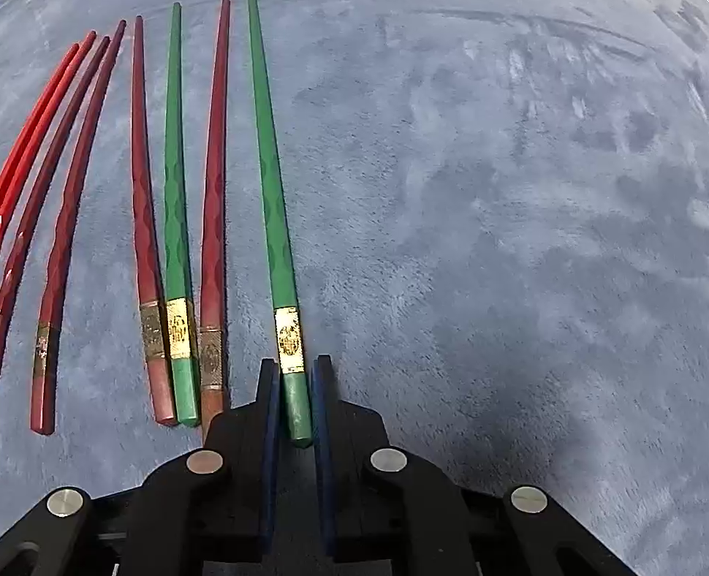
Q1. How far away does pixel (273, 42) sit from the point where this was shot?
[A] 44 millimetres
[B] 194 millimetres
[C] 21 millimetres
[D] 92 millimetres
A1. B

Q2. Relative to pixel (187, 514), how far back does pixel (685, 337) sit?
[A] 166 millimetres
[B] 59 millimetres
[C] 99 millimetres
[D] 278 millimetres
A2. B

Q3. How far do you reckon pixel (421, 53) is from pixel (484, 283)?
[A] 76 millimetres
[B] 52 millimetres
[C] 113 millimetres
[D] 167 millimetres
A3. C

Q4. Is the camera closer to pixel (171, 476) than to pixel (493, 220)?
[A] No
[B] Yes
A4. B

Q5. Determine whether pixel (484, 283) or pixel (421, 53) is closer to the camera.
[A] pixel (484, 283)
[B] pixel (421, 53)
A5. A

